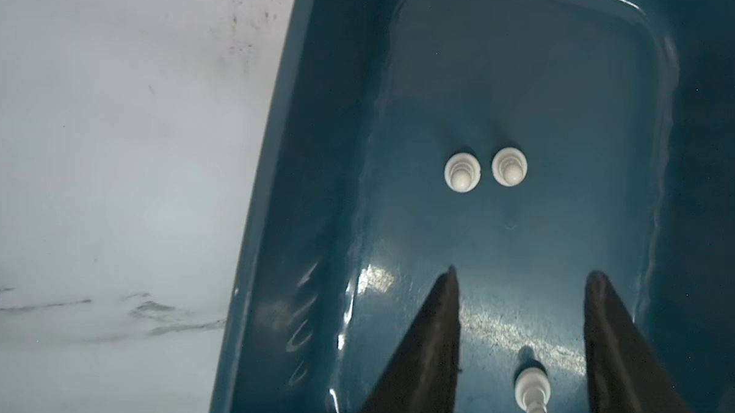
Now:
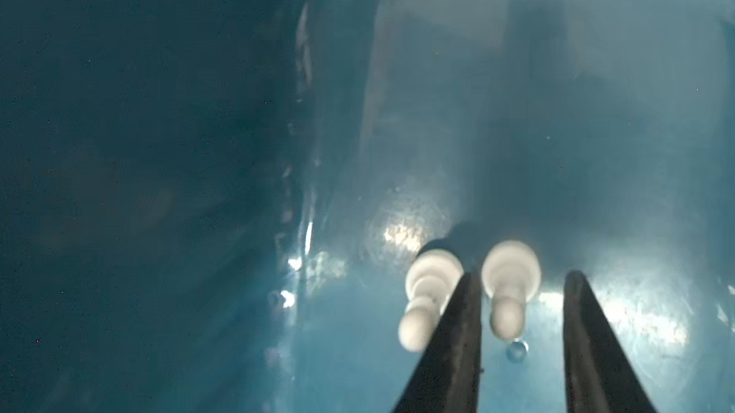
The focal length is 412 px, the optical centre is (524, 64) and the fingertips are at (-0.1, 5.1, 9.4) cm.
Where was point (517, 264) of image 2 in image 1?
[514, 161]
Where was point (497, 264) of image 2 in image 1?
[503, 157]
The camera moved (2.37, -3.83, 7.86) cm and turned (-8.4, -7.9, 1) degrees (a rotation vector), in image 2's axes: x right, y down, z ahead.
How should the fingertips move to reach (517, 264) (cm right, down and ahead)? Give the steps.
Match in image 1: (514, 161)
Lens distortion: small
Without the rotation = (514, 161) rotated by (8.4, 7.9, -1) degrees = (572, 99)
Parallax in y = 99 - 264 = -165 px
Pixels from centre = 99 - 64 = 35 px
Depth = (focal length * move down - pixels from centre * move ahead) / parallax = (412 * (-3.83) - 35 * 7.86) / (-165) = (-1577.96 - 275.1) / (-165) = -1853.06 / (-165) = 11.2 cm
Right of the camera ≈ -0.2 cm
Down from the camera ≈ 5.2 cm
Offset = (right, down, depth) - fingertips = (-0.2, 5.2, 11.2) - (-0.1, 5.1, 9.4) = (-0.1, 0.1, 1.8) cm
Between the fingers? no
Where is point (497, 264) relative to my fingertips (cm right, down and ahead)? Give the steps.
Match in image 1: (503, 157)
Lens distortion: small
Without the rotation = (503, 157) rotated by (8.4, 7.9, -1) degrees = (561, 95)
Parallax in y = 95 - 264 = -169 px
Pixels from centre = 95 - 64 = 31 px
Depth = (focal length * move down - pixels from centre * move ahead) / parallax = (412 * (-3.83) - 31 * 7.86) / (-169) = (-1577.96 - 243.66) / (-169) = -1821.62 / (-169) = 10.8 cm
Right of the camera ≈ -0.7 cm
Down from the camera ≈ 4.9 cm
Offset = (right, down, depth) - fingertips = (-0.7, 4.9, 10.8) - (-0.1, 5.1, 9.4) = (-0.6, -0.2, 1.4) cm
Between the fingers? maybe
